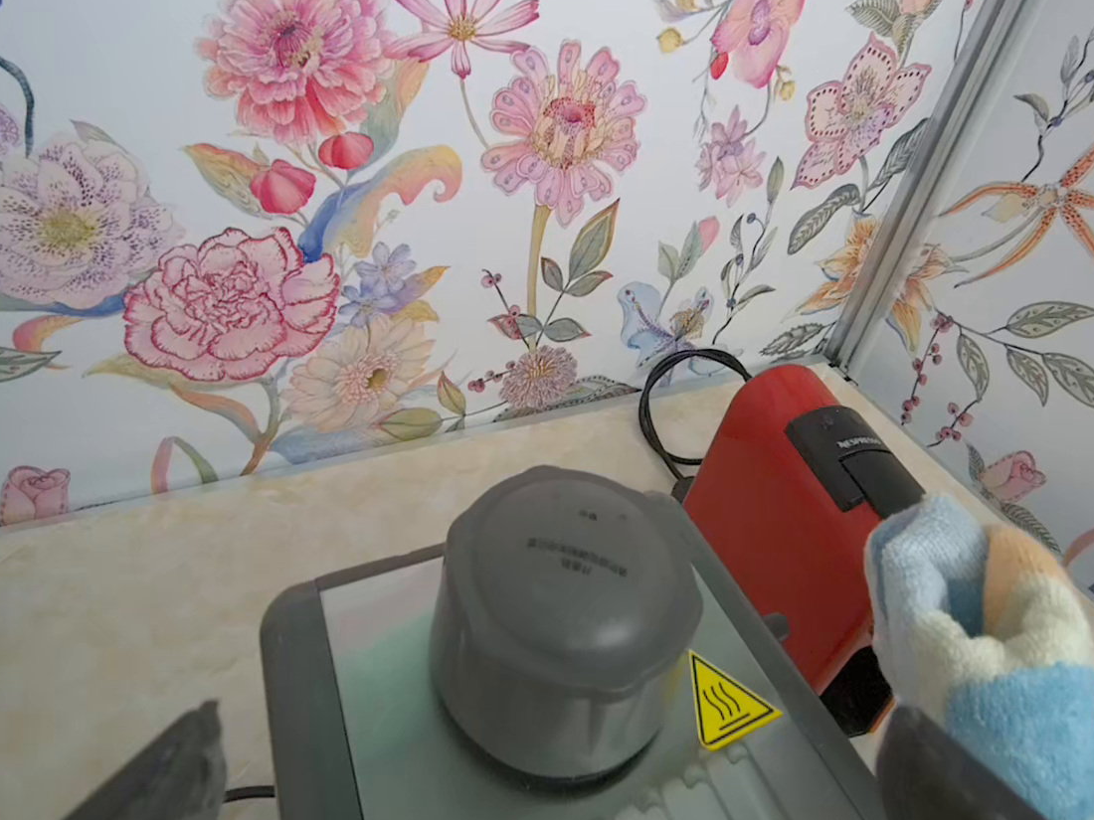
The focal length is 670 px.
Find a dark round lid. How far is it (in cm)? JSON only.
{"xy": [574, 586], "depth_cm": 17.1}
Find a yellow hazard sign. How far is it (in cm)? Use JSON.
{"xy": [733, 711], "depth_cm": 20.7}
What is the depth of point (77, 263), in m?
0.456
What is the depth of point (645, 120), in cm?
59.6
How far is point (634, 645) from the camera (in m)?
0.168
